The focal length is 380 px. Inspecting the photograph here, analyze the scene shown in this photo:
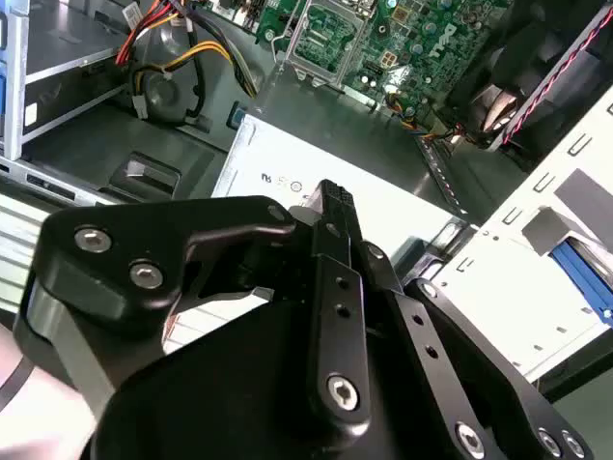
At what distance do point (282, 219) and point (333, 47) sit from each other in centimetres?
23.7

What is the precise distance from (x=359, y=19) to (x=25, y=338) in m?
0.291

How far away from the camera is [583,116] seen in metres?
0.170

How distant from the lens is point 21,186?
213 millimetres

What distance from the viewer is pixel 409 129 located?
12.74 inches

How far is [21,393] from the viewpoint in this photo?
38.3 cm

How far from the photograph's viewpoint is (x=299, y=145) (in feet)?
0.658

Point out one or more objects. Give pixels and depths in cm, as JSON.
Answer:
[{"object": "blue-framed metal disk", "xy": [584, 273], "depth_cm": 32.7}, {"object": "grey holder", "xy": [549, 230], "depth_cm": 37.0}]

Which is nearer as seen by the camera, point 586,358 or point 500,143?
point 500,143

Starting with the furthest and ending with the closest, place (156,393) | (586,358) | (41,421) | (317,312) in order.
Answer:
1. (586,358)
2. (41,421)
3. (317,312)
4. (156,393)

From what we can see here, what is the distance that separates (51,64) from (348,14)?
0.658 ft

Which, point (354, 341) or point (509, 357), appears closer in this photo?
point (354, 341)

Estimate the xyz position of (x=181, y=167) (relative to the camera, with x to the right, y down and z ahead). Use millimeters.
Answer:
(-103, -51, 311)

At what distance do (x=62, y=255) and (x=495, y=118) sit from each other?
0.745 ft

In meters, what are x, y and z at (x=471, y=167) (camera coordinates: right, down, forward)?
(0.118, -0.045, 0.273)

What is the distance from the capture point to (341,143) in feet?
0.733

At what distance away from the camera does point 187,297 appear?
0.095 meters

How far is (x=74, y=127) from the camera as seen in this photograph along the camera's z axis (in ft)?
0.940
